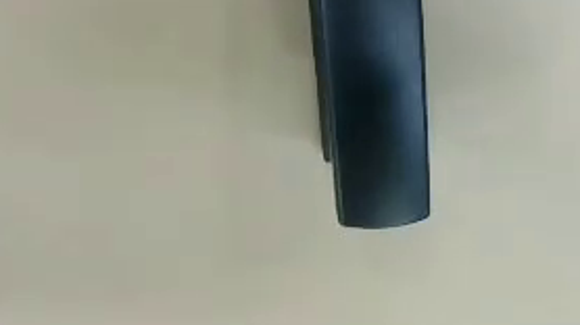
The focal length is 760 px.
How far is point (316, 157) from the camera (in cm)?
27.9
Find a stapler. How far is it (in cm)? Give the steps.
Pixel: (364, 13)
Edge pixels: (311, 24), (422, 15)
Size in the image = sqrt((422 - 311)^2 + (24 - 15)^2) = 111 px
Real size ≈ 3.0 cm
Depth = focal length * real size / size in the image = 760 * 3.0 / 111 = 20.5 cm
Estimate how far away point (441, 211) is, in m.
0.30
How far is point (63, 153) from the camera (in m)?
0.27
